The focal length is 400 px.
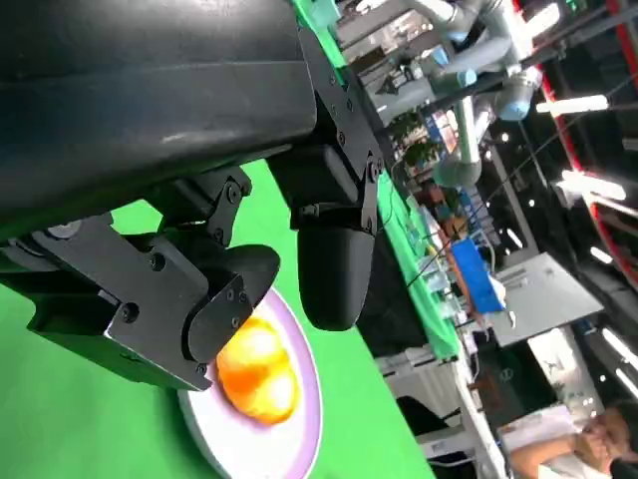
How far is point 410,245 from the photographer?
118.1 centimetres

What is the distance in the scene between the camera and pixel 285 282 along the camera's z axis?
52.5cm

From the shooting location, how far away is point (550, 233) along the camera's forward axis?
204.48 inches

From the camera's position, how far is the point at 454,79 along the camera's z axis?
60.69 inches

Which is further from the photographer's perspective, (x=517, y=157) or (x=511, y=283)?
(x=517, y=157)

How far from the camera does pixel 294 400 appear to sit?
343 mm

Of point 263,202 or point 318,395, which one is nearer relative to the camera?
point 318,395

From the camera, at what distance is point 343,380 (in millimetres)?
548

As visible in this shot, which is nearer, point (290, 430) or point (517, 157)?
point (290, 430)

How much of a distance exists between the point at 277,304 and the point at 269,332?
8.2cm

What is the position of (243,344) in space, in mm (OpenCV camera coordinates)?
(-66, 86, 324)

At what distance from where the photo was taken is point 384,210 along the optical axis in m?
1.168

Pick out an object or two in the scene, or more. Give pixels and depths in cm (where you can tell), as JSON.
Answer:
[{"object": "blue box", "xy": [477, 279], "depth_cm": 115.7}, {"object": "person", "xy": [598, 439]}]

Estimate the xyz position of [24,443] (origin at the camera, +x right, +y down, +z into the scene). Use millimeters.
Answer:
(-143, 97, 186)

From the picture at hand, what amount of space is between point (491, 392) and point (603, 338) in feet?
12.072

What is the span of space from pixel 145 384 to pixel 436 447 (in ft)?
4.357

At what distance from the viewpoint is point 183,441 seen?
0.266 metres

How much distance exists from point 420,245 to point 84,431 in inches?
46.48
